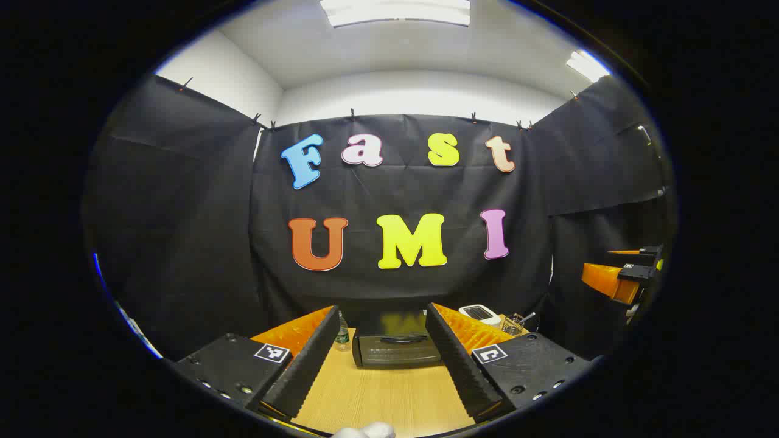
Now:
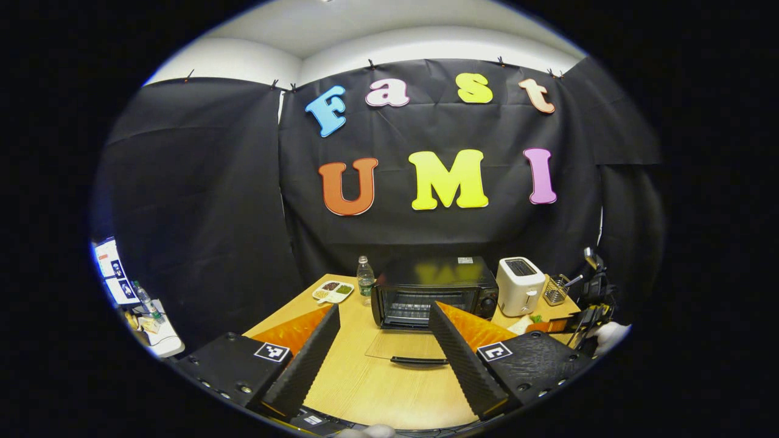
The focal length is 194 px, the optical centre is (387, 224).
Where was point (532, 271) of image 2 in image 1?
[489, 315]
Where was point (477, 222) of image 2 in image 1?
[436, 278]
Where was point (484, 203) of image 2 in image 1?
[443, 262]
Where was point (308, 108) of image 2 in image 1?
[284, 154]
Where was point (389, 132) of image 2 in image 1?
[360, 192]
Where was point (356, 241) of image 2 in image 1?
[324, 294]
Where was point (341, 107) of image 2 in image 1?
[316, 159]
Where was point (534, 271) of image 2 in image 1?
[490, 315]
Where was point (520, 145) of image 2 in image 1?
[478, 207]
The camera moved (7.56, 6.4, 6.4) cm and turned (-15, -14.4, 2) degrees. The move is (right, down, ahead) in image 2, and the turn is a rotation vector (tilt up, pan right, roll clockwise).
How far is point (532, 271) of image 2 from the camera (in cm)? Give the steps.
Same point in image 1: (489, 315)
Lens distortion: too large to triangulate
Depth ≈ 45.9 cm
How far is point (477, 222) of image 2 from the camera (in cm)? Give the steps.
Same point in image 1: (436, 278)
Lens distortion: too large to triangulate
Depth ≈ 76.7 cm
